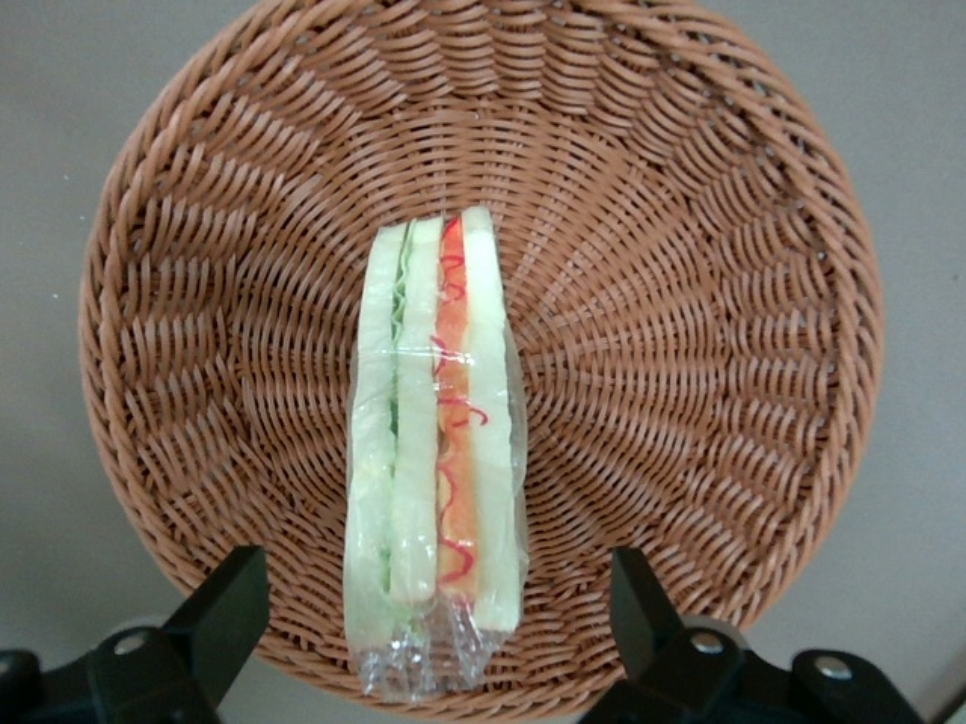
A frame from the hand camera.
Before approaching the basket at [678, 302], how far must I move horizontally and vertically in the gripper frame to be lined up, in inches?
right 3.6 inches, up 2.6 inches

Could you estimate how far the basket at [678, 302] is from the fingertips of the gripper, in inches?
5.8 inches

